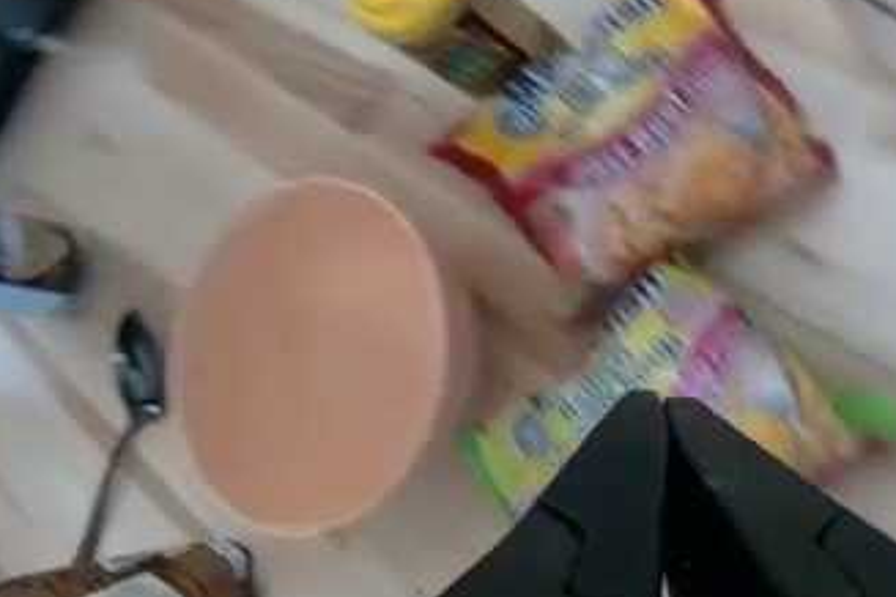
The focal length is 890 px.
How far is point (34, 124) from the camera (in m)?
0.596
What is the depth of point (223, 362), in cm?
41.6
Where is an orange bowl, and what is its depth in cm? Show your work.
Pixel: (321, 368)
Endpoints: (198, 465), (425, 247)
Size in pixels = √((425 - 198)² + (465 - 247)²) = 315 px
Actual size ≈ 14.1 cm
Depth = focal length · actual size / size in pixels = 890 · 14.1 / 315 = 39.8 cm
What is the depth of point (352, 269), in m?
0.425
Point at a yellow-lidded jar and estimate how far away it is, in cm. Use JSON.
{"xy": [431, 4], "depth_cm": 33.0}
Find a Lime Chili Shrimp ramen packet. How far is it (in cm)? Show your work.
Pixel: (639, 149)
Endpoints: (539, 246), (749, 55)
Size in pixels = √((749 - 539)² + (246 - 55)²) = 284 px
Actual size ≈ 11.6 cm
Depth = focal length · actual size / size in pixels = 890 · 11.6 / 284 = 36.4 cm
